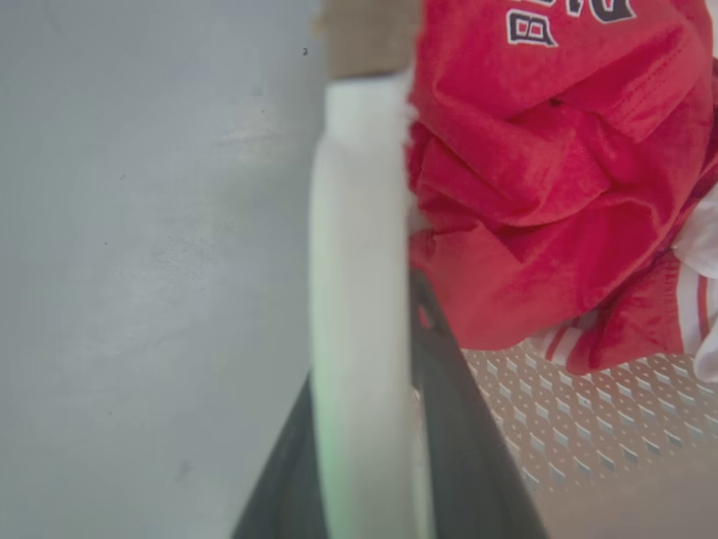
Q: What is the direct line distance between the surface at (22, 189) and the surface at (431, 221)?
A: About 22.4 cm.
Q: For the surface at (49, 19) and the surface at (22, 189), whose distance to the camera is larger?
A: The surface at (22, 189).
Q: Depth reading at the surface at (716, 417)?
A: About 16.6 cm.
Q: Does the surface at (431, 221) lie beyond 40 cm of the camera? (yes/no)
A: No.
